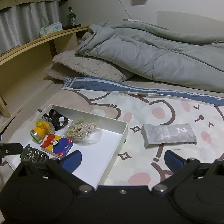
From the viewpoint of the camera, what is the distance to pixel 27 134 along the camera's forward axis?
1.241ft

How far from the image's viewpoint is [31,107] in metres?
0.570

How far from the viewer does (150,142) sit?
311 mm

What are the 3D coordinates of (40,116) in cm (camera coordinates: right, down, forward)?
(-26.6, 1.3, 42.6)

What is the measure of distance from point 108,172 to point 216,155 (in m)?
0.286

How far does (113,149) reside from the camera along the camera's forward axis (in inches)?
13.26

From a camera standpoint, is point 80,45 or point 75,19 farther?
point 75,19

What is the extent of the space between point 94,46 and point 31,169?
0.616 meters

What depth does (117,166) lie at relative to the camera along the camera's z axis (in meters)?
0.292

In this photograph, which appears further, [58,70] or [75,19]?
[75,19]

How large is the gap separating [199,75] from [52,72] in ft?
2.627

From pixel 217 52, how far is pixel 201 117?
19.76 inches

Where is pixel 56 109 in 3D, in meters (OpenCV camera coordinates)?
(-0.213, -0.013, 0.462)

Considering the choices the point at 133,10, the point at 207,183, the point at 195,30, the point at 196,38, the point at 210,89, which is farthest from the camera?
the point at 133,10

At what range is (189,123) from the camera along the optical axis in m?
0.346

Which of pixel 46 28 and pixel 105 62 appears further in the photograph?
pixel 46 28

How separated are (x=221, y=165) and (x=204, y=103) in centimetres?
40.6

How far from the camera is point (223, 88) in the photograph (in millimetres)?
444

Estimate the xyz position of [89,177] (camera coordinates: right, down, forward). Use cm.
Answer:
(-5.6, 15.3, 27.3)

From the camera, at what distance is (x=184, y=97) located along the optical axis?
44.7 centimetres

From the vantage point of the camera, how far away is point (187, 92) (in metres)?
0.483

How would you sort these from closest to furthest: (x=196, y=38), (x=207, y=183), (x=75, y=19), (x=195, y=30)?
(x=207, y=183) < (x=196, y=38) < (x=195, y=30) < (x=75, y=19)

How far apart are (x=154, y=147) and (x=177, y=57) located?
0.503 m
